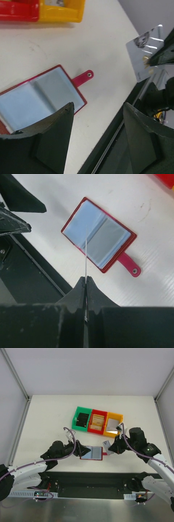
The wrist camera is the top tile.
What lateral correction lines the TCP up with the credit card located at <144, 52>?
right by 0.068 metres

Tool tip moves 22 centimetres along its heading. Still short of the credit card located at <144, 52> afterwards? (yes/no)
no

